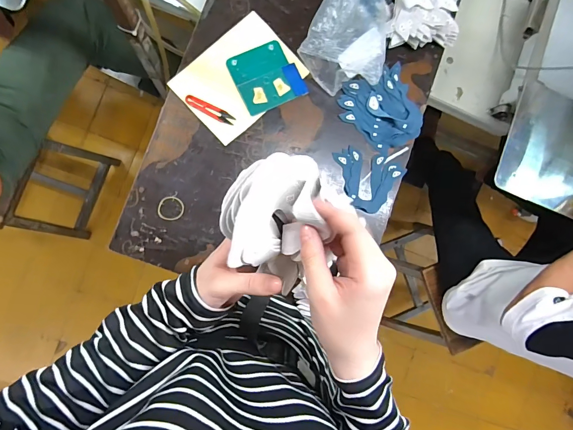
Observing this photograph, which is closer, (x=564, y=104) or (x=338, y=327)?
(x=338, y=327)

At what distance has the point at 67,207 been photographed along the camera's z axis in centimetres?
124.8

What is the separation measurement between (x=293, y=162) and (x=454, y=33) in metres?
0.631

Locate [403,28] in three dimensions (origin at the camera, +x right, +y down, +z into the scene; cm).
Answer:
(23.0, -36.9, 67.6)

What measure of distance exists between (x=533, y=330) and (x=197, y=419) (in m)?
0.579

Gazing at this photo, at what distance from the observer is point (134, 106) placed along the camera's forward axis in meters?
1.316

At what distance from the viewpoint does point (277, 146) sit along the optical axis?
2.237 ft

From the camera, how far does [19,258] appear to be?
1341 millimetres

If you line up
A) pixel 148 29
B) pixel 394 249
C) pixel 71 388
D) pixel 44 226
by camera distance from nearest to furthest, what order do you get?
pixel 71 388, pixel 148 29, pixel 44 226, pixel 394 249

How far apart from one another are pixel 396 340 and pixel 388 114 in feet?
3.671

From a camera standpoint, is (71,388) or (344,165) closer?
(71,388)

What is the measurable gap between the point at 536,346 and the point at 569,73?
1.801 feet

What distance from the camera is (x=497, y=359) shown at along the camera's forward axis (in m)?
1.517

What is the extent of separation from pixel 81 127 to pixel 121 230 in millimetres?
878

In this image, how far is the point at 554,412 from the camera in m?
1.561

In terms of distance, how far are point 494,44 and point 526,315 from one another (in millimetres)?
631

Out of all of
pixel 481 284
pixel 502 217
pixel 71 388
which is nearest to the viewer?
pixel 71 388

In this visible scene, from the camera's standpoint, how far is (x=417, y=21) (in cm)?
66.5

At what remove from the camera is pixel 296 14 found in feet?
2.261

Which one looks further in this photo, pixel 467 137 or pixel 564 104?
pixel 467 137

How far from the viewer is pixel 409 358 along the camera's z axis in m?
1.474

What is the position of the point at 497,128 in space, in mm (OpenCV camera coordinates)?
(496, -203, 805)

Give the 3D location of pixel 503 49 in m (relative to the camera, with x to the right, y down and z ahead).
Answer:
(0.514, -0.392, 0.811)
